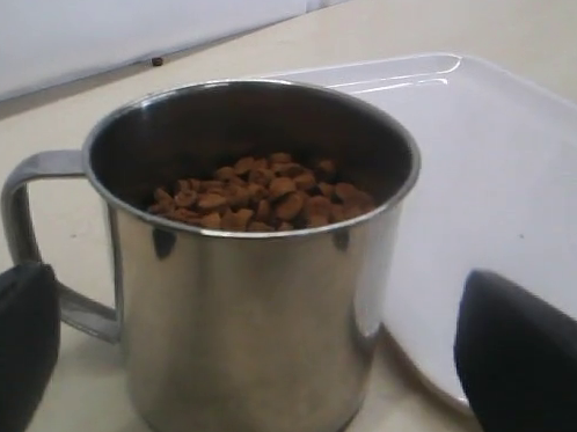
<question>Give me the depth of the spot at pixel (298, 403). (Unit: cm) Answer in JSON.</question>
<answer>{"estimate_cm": 14.9}</answer>
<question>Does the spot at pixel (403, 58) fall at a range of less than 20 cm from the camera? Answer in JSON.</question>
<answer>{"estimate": false}</answer>
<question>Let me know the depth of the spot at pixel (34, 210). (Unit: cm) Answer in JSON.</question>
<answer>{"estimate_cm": 24.8}</answer>
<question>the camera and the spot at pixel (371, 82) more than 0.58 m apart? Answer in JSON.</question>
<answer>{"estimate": false}</answer>
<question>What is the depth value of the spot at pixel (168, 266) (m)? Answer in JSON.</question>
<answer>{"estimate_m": 0.126}</answer>
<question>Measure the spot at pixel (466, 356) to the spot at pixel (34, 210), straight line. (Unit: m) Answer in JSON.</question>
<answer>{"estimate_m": 0.198}</answer>
